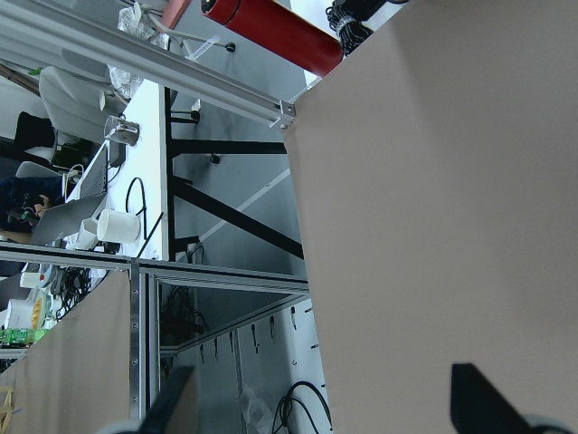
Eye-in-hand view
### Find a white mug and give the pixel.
(x=117, y=225)

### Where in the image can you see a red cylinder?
(x=270, y=27)

